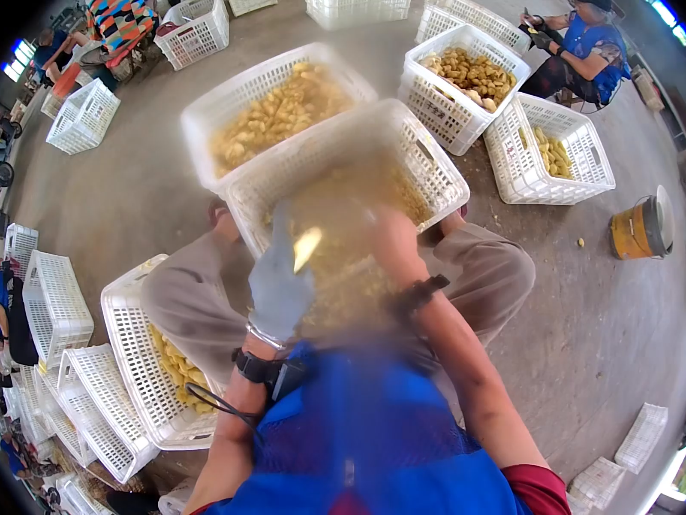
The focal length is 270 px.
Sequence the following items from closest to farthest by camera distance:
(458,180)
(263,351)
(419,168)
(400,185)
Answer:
(263,351) → (458,180) → (419,168) → (400,185)

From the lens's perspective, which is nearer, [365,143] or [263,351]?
[263,351]

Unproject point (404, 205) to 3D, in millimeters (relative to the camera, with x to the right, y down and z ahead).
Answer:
(214, -185, 903)

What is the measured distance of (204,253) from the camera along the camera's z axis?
23.02 inches

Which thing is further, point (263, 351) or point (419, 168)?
point (419, 168)

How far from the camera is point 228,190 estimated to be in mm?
567

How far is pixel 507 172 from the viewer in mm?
819

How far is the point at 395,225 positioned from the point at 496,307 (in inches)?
8.96

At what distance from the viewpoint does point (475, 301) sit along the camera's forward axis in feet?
1.344

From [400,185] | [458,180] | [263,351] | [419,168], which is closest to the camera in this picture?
[263,351]

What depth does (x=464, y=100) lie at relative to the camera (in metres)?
0.654

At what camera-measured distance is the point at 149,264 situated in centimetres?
55.1

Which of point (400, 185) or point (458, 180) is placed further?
point (400, 185)

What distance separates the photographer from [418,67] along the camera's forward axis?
663 mm

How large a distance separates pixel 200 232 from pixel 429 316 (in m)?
0.815

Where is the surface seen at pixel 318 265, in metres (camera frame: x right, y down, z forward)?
(-0.077, 0.026, 0.840)

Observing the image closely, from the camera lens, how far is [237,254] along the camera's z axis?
652mm

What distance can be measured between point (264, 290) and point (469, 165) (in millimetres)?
926

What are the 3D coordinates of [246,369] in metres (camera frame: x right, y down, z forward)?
(-0.128, 0.144, 0.306)

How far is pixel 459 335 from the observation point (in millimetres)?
341

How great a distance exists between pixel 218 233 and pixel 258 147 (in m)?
0.291

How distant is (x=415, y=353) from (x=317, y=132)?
0.543 metres

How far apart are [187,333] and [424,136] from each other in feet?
2.312
